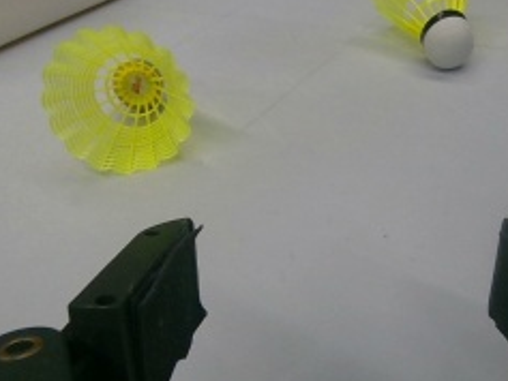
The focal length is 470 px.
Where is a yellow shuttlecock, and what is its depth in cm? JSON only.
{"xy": [116, 103], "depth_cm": 24.3}
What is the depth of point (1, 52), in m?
0.361
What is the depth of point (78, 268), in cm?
17.9
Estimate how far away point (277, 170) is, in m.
0.211
